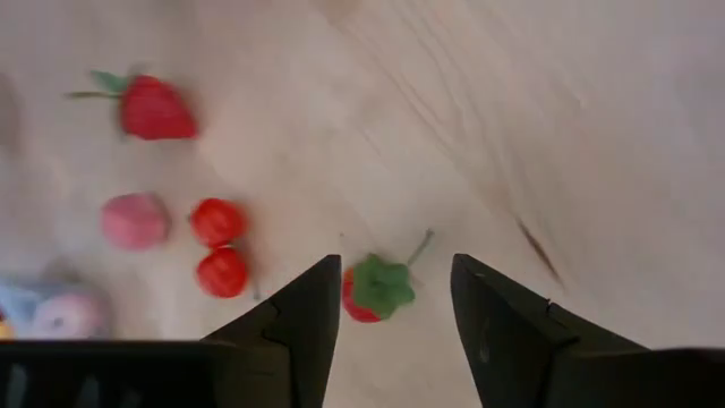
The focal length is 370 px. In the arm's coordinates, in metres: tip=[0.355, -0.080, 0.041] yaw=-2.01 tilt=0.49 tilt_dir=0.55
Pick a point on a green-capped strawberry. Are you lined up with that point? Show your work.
Green-capped strawberry: pixel (374, 290)
Going straight down, the gripper lands at: (435, 245)
Offset right in the picture ≈ -0.020 m
Offset up in the picture ≈ -0.016 m
Picture right, in the arm's axes = (cos(yaw), sin(yaw)) = (cos(-2.01), sin(-2.01)) = (-0.425, -0.905)
Picture up, in the arm's axes = (-sin(yaw), cos(yaw)) = (0.905, -0.425)
Move = offset right * picture right + offset up * picture up = -0.020 * (-0.425, -0.905) + (-0.016) * (0.905, -0.425) = (-0.006, 0.025) m
Target = tip + move = (0.355, -0.080) + (-0.006, 0.025) = (0.349, -0.055) m
Distance to move = sqrt((-0.006)^2 + 0.025^2) = 0.026 m
Lined up (within 0.02 m)? 0.026 >= 0.02, so no
